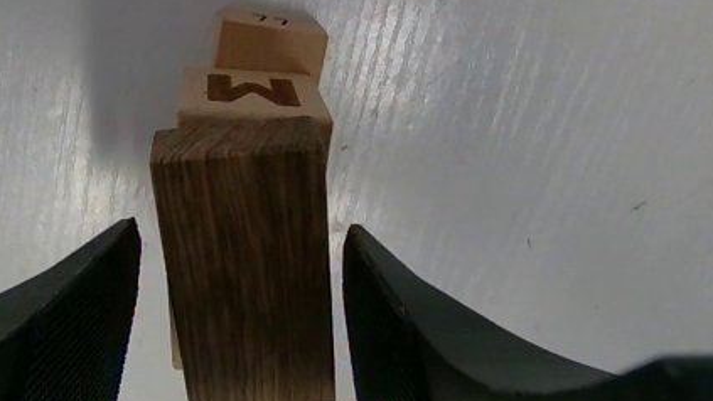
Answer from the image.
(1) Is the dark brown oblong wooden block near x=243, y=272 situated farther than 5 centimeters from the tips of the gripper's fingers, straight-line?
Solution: nope
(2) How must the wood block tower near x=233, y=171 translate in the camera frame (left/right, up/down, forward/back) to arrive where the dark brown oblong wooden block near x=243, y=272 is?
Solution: 0.1 centimeters to the right, then 1.8 centimeters down, then 0.8 centimeters forward
